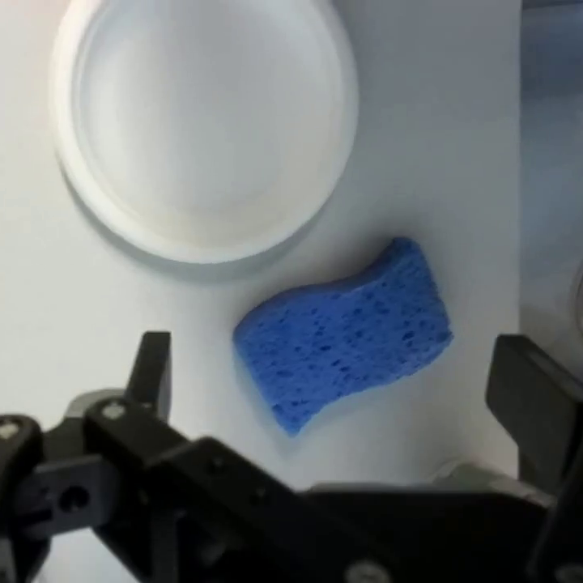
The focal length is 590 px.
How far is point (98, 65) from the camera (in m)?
0.278
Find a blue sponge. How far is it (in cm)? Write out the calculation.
Position in the image: (343, 334)
Edge pixels: (254, 381), (436, 287)
Apparent span = √((436 − 254)² + (381 − 287)²) = 205 px
True span ≈ 11.2 cm
Depth = focal length × true span ÷ apparent span = 590 × 11.2 ÷ 205 = 32.2 cm
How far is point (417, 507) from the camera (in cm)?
9.2
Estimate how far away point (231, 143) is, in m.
0.301
